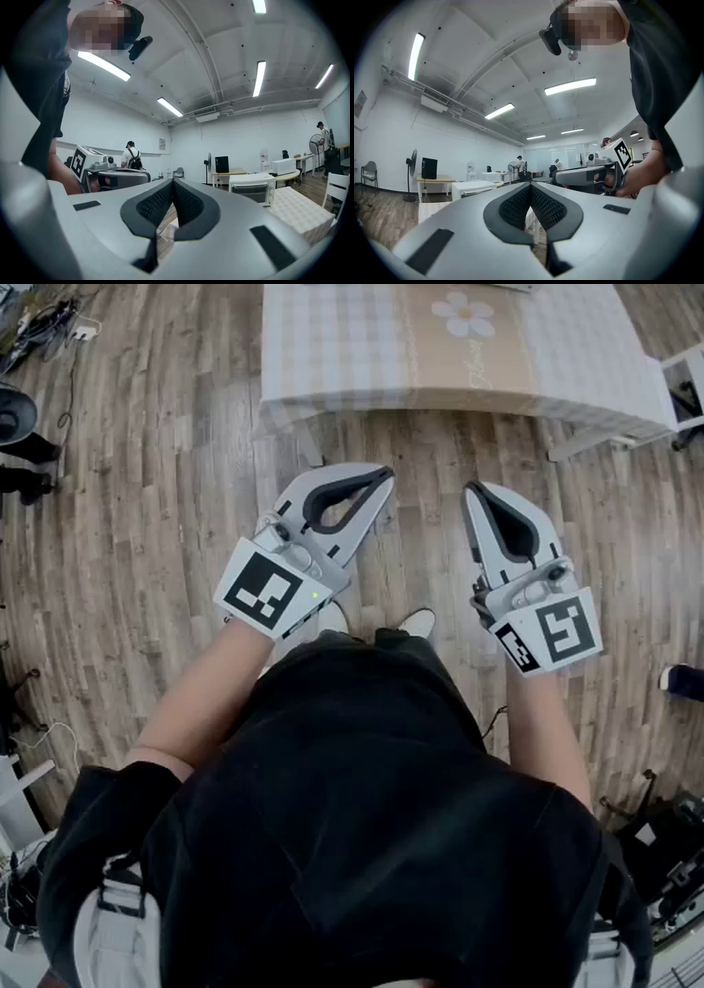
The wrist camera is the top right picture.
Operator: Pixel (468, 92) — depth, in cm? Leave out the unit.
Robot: 250.3
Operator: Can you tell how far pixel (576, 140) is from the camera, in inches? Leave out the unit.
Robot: 191.4
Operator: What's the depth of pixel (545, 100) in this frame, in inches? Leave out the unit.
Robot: 124.5
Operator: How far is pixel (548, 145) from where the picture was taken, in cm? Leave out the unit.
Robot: 559.8
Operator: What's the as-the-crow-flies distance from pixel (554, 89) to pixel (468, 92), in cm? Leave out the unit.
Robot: 309.8
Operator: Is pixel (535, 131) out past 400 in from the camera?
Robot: No
